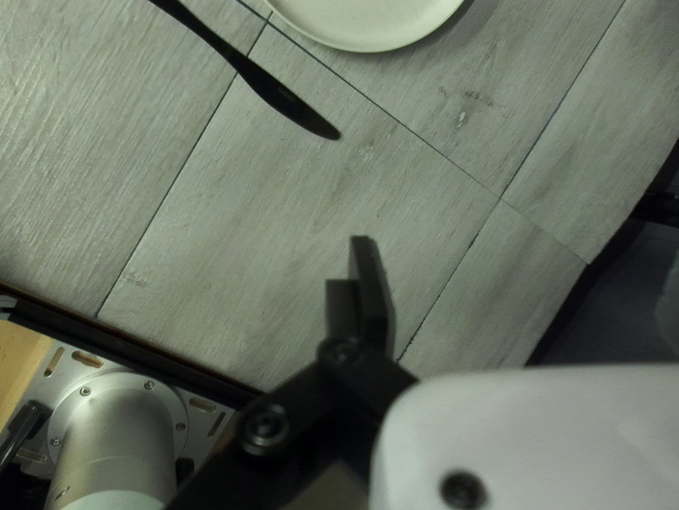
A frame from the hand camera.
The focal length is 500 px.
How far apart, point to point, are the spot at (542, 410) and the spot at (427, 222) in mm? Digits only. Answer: 474
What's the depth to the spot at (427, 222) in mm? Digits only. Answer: 544
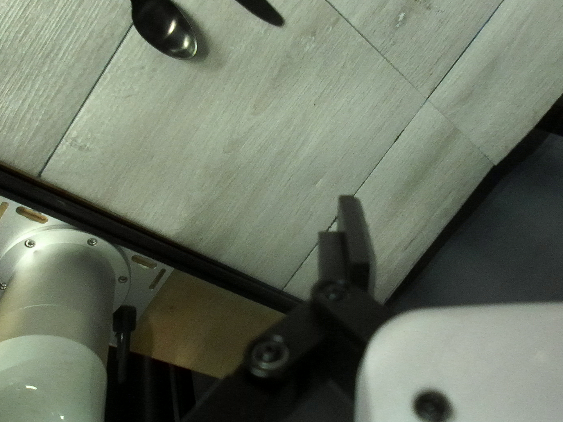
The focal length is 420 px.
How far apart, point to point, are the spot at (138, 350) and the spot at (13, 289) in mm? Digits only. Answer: 214
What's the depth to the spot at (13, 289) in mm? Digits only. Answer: 366
